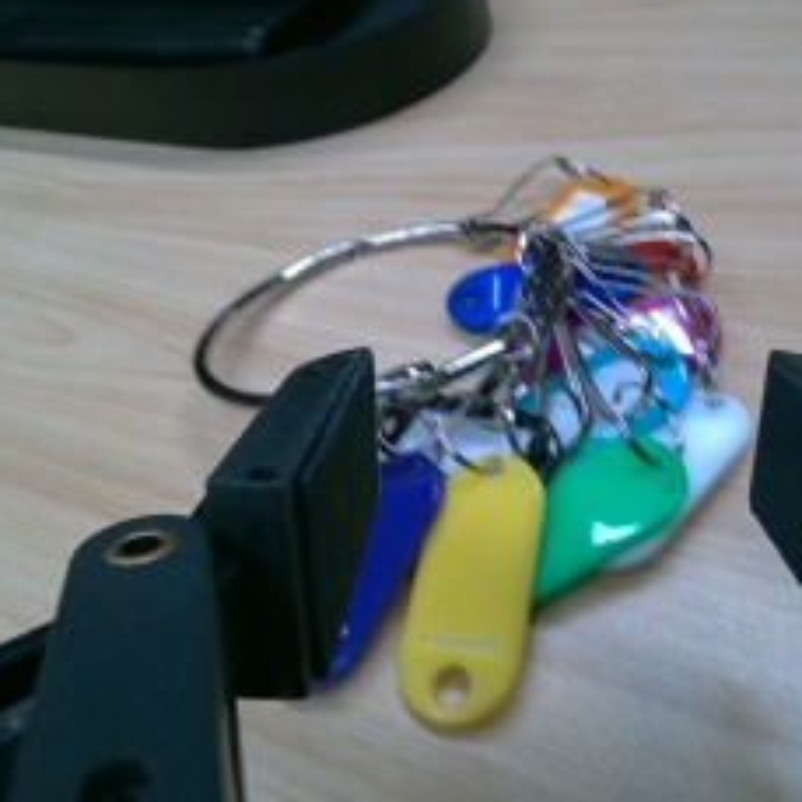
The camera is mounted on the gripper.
Prompt: How far should the jaws open to grab the yellow tag at (467,579) in meters? Digits only.
Response: 0.020

